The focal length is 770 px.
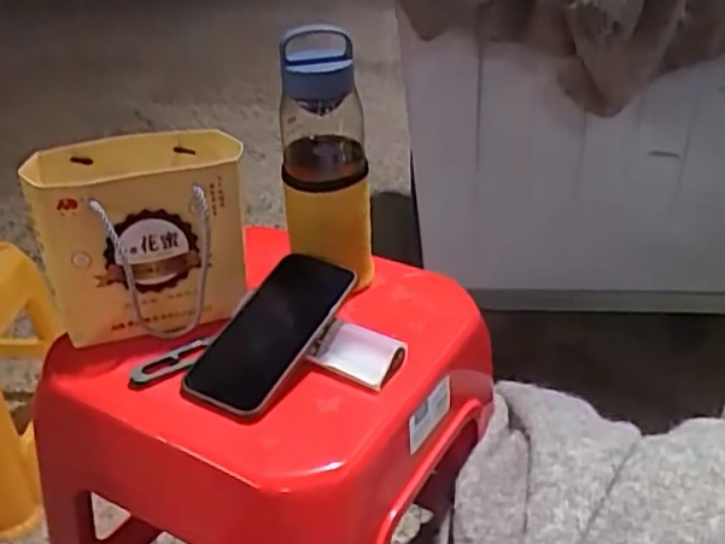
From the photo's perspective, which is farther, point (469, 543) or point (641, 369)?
point (641, 369)

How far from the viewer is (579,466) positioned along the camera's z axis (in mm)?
627

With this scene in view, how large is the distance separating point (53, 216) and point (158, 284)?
9.5 cm

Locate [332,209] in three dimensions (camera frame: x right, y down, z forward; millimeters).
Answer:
(-25, -53, 641)

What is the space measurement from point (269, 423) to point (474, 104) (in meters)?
0.61

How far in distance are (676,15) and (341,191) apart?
416mm

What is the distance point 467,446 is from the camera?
0.71 metres

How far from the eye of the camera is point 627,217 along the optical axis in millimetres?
1133

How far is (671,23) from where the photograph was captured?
0.81 meters

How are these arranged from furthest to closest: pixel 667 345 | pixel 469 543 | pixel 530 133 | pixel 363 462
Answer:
pixel 667 345 → pixel 530 133 → pixel 469 543 → pixel 363 462

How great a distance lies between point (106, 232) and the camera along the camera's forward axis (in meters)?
0.56

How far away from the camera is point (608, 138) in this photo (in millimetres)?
989

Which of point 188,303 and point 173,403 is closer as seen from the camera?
point 173,403

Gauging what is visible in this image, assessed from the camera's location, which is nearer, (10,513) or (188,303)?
(188,303)

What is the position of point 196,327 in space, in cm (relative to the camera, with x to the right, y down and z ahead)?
(-14.0, 4.7, 64.2)

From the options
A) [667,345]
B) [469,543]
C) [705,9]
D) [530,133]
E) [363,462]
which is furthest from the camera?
[667,345]

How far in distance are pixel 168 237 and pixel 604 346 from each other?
898 mm

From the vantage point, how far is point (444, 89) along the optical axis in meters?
1.01

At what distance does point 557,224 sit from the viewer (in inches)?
46.83

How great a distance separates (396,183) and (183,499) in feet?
4.43

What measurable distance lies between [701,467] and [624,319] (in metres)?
0.64

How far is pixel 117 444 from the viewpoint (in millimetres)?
567

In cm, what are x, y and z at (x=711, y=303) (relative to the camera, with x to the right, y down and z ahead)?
(53.0, 4.8, 117.7)
